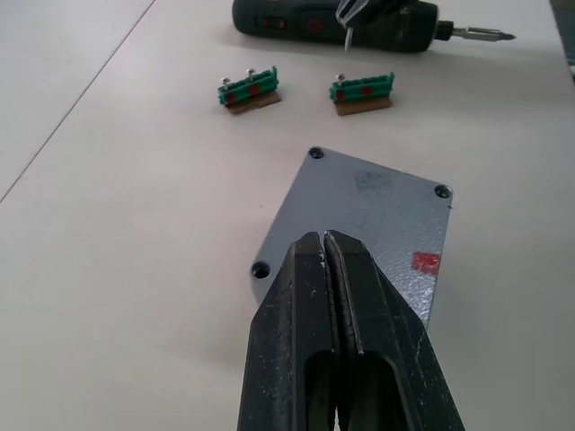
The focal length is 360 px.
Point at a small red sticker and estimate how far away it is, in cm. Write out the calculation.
Position in the image: (426, 262)
Edges: (413, 261), (439, 265)
Size in pixels = √((439 - 413)² + (265 - 261)²) = 26 px
Real size ≈ 1.1 cm
Distance from the camera = focal length × real size / size in pixels = 360 × 1.1 / 26 = 15.2 cm
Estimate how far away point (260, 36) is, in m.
0.312
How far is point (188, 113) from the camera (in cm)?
27.1
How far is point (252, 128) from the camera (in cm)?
26.2
